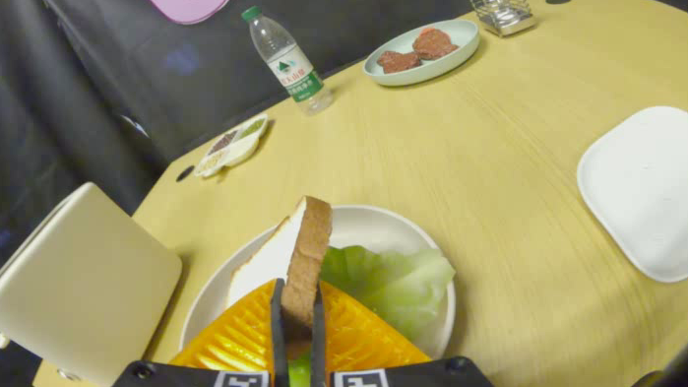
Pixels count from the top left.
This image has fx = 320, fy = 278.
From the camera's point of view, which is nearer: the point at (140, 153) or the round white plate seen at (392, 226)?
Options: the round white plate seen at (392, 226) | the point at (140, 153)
the round white plate seen at (392, 226)
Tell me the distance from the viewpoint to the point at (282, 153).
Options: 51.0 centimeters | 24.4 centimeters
51.0 centimeters
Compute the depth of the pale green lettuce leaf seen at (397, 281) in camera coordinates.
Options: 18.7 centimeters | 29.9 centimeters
18.7 centimeters
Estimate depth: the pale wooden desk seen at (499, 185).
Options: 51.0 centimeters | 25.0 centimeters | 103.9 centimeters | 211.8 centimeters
25.0 centimeters
